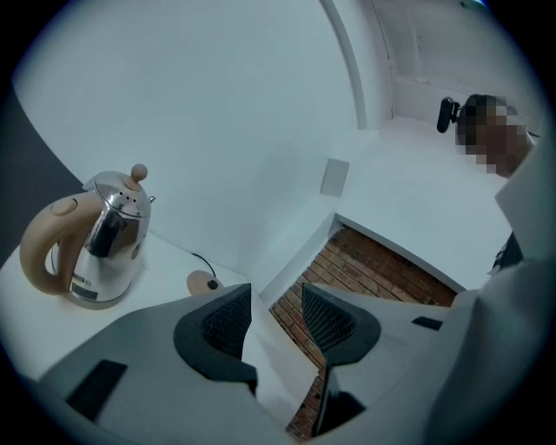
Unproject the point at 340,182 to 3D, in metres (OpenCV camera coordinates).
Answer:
(0.350, -0.205, 0.661)

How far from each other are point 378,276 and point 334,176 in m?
0.588

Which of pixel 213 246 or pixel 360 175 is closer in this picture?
pixel 213 246

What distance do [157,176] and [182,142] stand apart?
4.45 inches

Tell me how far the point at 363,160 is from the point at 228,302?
932 millimetres

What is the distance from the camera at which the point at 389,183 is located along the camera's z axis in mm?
629

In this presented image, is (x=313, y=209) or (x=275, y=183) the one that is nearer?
(x=275, y=183)

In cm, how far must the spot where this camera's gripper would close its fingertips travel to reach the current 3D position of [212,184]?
38.5

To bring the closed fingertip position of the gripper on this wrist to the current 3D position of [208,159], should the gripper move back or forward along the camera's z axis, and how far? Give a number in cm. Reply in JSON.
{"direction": "forward", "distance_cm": 23.6}

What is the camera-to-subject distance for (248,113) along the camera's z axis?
13.63 inches

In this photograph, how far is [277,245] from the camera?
69.6 centimetres

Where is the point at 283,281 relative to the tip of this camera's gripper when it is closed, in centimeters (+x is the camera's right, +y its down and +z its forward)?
(3.3, 27.2, 55.4)

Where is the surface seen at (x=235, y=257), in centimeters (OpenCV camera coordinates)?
(-18.3, 17.1, 57.6)

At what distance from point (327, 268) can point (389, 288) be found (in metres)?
0.344

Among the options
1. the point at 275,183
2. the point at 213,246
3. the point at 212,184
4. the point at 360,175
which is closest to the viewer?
the point at 212,184

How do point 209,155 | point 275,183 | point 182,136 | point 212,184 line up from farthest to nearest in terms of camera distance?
point 275,183, point 212,184, point 209,155, point 182,136

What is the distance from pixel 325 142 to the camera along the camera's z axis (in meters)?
0.615

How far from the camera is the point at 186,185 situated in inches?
13.29

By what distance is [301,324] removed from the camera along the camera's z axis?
1.859ft

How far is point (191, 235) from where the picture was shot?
1.344 feet

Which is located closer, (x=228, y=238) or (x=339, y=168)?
(x=228, y=238)

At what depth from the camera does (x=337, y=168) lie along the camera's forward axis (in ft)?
2.143

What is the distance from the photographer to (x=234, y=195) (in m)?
0.451

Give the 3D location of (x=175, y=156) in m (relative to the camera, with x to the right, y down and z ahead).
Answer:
(-0.273, -0.173, 0.285)

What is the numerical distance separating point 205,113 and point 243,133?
13.1cm

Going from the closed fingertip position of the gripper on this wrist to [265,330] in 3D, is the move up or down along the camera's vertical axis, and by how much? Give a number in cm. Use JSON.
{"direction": "down", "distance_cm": 32.4}

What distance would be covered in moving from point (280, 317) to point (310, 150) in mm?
886
